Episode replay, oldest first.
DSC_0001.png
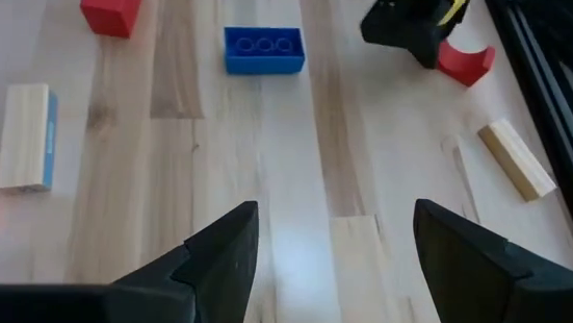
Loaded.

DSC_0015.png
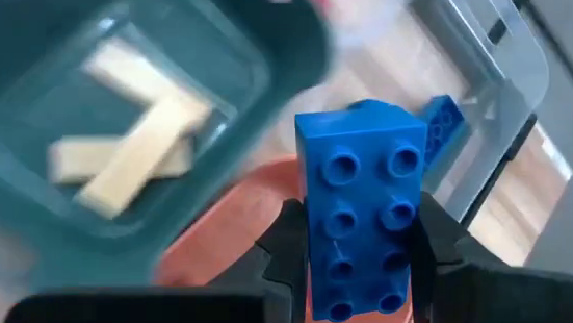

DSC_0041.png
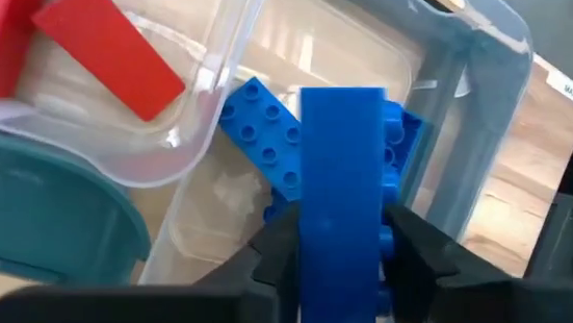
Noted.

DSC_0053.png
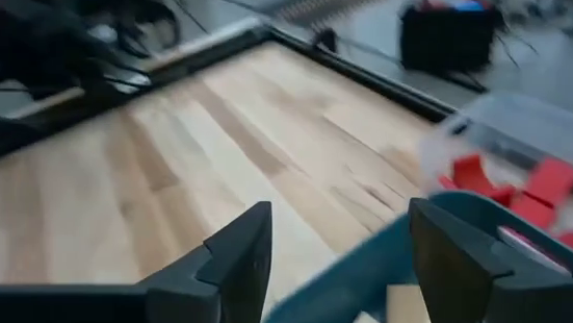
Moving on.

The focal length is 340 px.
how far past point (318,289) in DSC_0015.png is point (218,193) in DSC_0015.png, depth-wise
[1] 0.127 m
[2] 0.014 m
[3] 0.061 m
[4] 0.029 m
1
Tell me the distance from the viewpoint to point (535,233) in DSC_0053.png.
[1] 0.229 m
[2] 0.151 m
1
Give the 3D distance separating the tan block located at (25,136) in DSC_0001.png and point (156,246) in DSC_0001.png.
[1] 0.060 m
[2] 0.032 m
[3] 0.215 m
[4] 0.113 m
4
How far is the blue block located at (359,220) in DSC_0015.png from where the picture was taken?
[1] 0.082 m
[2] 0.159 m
1
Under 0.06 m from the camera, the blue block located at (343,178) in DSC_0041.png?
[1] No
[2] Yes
1
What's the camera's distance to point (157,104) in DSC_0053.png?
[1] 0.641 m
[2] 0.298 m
1
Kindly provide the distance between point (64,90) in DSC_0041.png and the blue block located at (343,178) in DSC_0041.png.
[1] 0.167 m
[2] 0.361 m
1
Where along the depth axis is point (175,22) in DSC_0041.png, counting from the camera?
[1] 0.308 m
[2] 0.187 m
2
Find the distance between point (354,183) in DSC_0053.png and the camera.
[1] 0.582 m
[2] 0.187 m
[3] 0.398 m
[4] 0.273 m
3
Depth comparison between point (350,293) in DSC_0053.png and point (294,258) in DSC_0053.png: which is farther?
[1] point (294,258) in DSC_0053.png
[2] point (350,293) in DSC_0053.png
1
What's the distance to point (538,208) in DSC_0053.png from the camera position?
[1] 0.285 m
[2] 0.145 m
1
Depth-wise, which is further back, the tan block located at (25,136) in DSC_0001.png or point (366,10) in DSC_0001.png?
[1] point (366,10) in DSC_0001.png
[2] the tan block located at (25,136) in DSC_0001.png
1
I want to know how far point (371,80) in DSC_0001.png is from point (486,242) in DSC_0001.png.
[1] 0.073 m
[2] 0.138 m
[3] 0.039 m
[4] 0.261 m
4
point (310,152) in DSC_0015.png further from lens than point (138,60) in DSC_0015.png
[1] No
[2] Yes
1
